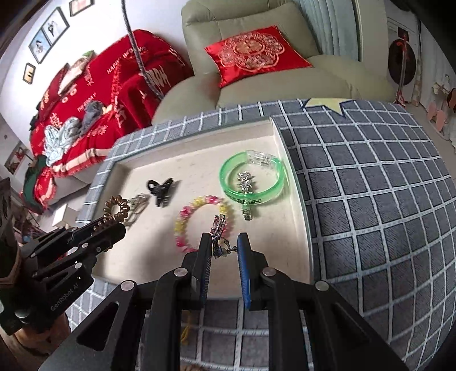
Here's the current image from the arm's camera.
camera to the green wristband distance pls It's about 21.5 cm away.
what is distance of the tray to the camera The camera is 19.7 cm from the tray.
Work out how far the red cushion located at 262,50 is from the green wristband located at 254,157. roughly 68.7 cm
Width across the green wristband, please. It's about 7.4 cm across.
